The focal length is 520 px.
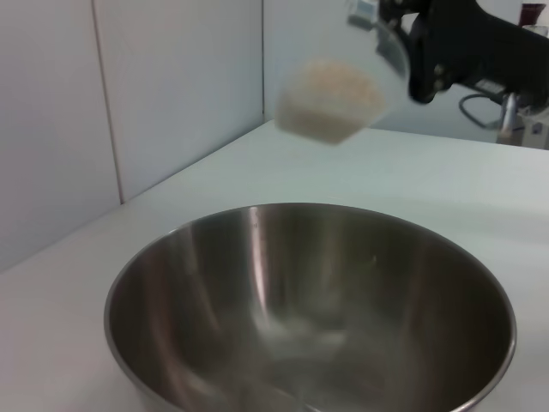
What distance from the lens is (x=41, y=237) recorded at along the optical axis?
51.2 cm

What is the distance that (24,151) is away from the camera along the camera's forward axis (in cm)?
47.5

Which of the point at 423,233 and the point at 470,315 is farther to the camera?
the point at 423,233

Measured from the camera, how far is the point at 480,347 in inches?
11.39

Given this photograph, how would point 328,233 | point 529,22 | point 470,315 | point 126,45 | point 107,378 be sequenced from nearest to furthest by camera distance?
point 470,315, point 107,378, point 328,233, point 126,45, point 529,22

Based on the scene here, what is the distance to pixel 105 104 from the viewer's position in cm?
55.5

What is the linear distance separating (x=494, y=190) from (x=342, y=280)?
316mm

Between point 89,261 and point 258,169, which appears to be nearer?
point 89,261

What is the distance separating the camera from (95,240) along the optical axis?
1.744ft

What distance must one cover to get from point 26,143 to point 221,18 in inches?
14.51

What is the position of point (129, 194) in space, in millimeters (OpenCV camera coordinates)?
(-164, -16, 619)

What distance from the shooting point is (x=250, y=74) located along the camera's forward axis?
2.792ft

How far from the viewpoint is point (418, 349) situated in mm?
351

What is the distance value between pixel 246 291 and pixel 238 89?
19.42 inches

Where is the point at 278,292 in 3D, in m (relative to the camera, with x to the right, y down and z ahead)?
(0.007, 0.065, 0.404)

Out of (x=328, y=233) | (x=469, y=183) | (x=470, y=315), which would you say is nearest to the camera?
(x=470, y=315)

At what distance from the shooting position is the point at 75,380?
0.357 m

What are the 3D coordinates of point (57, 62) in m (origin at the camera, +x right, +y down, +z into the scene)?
(-0.195, -0.135, 0.489)

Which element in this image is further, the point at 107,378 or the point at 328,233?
the point at 328,233

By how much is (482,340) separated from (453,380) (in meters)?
0.037

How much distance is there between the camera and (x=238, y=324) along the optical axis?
1.265 feet

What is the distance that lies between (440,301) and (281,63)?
2.067 feet

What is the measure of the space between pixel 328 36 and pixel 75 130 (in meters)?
0.472
